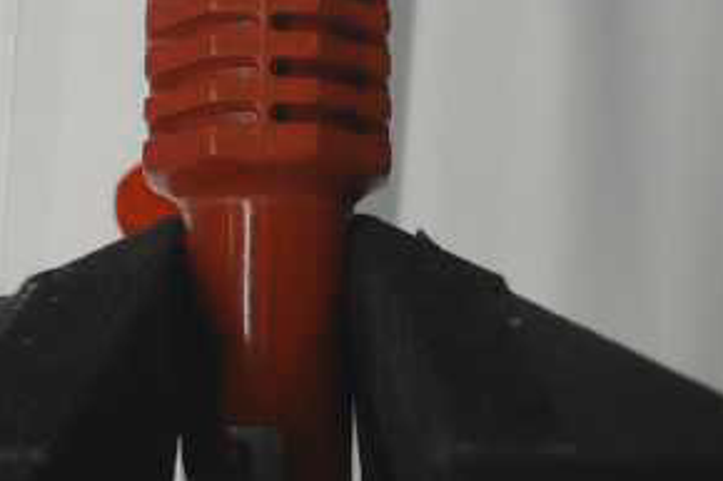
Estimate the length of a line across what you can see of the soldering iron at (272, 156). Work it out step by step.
Real span ~ 2.3 cm
Edge pixels: (142, 148), (386, 164)
Span in pixels = sqrt((386 - 142)**2 + (164 - 148)**2) = 245 px
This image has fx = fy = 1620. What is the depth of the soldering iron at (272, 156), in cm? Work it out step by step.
Depth = focal length * real span / span in pixels = 1620 * 2.3 / 245 = 15.2 cm
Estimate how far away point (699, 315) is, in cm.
29.7
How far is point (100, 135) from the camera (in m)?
0.262
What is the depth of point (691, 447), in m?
0.085
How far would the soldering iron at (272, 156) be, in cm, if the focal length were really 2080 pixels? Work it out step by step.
Depth = focal length * real span / span in pixels = 2080 * 2.3 / 245 = 19.5 cm
